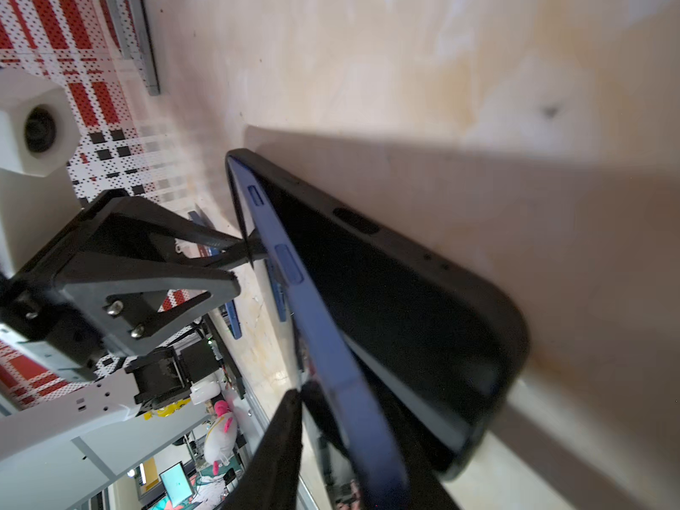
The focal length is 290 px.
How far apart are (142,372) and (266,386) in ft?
0.832

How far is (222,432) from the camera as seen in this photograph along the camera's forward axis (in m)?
0.834

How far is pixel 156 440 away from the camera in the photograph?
994 mm

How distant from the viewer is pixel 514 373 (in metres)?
0.063

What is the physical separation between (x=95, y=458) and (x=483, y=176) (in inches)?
51.70

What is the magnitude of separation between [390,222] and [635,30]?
0.181 ft

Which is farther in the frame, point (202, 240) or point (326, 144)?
point (202, 240)

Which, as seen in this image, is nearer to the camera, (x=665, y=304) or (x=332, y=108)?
(x=665, y=304)

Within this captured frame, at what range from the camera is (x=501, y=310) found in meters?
0.063

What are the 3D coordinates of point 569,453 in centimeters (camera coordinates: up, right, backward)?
(-4.3, 5.3, -6.7)

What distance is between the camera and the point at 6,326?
12.7 centimetres

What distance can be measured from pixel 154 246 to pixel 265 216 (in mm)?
127

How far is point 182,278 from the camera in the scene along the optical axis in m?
0.152

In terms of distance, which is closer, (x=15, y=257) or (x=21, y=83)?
(x=21, y=83)

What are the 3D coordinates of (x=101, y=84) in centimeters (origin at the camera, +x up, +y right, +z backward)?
(30.3, -45.3, -52.6)

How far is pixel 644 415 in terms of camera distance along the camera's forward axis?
0.173ft

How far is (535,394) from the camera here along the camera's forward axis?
69 millimetres
